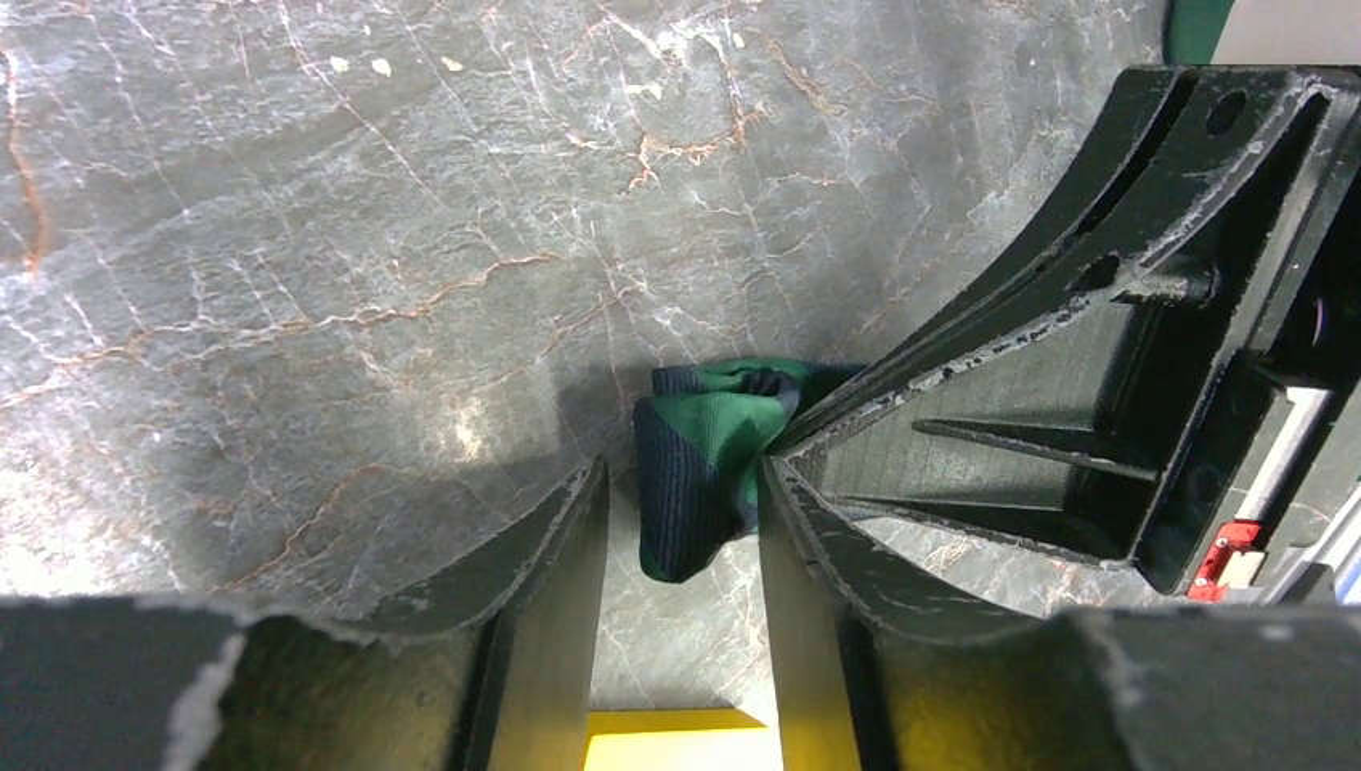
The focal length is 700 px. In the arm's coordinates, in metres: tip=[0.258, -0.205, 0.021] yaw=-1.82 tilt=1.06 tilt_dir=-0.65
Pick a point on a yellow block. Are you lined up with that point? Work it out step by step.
Yellow block: at (678, 739)
Where the gripper would land if it went straight down: (682, 474)
Error right in the picture ~ 0.001 m
Error up in the picture ~ -0.058 m
Picture right, in the arm's axes = (cos(yaw), sin(yaw)) = (cos(-1.82), sin(-1.82)) = (-0.247, -0.969)
Picture up, in the arm's axes = (-sin(yaw), cos(yaw)) = (0.969, -0.247)
Move = error right * picture right + error up * picture up = 0.001 * (-0.247, -0.969) + (-0.058) * (0.969, -0.247) = (-0.056, 0.013) m
New position = tip + move = (0.258, -0.205) + (-0.056, 0.013) = (0.202, -0.192) m
Length of the move = sqrt((-0.056)**2 + 0.013**2) = 0.057 m
Lined up (within 0.02 m)? 0.057 >= 0.02, so no
